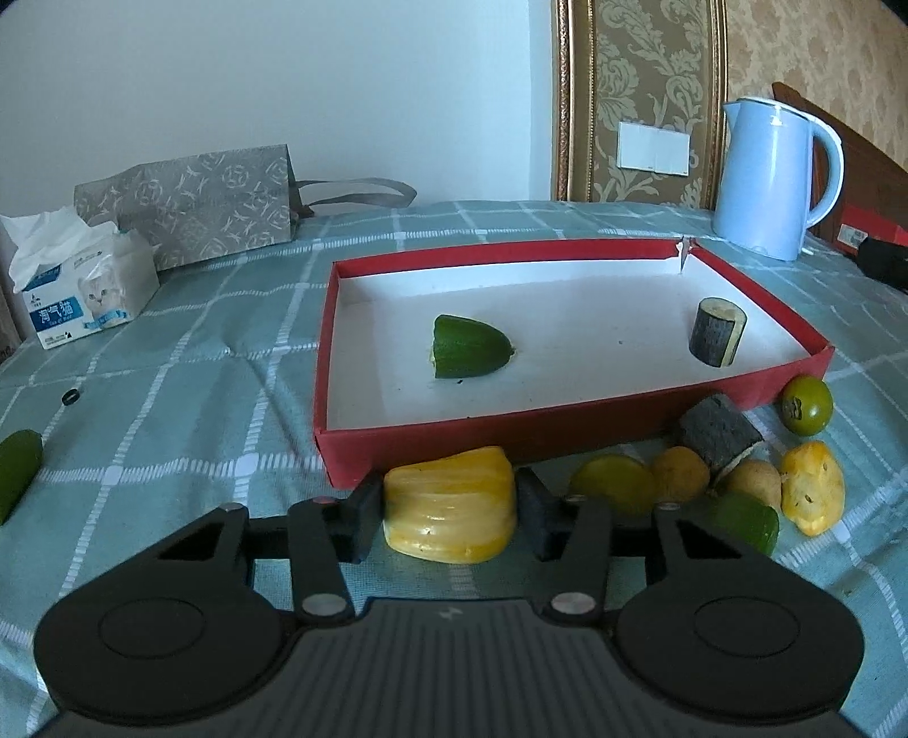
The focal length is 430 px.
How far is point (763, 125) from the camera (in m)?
0.392
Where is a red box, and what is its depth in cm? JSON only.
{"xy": [537, 434], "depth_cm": 16.9}
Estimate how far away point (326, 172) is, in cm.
68.0
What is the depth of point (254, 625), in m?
0.051
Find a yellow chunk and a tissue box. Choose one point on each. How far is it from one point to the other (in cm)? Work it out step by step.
Yellow chunk: pixel (449, 511), depth ≈ 13.4 cm
Tissue box: pixel (105, 282), depth ≈ 28.7 cm
Offset in the image plane ≈ 34.2 cm
Depth offset = 28.7 - 13.4 = 15.3 cm
Straight-line distance = sqrt(offset in the image plane^2 + depth offset^2) = sqrt(34.2^2 + 15.3^2) = 37.5 cm
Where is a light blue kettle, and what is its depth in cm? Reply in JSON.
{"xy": [764, 213], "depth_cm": 44.7}
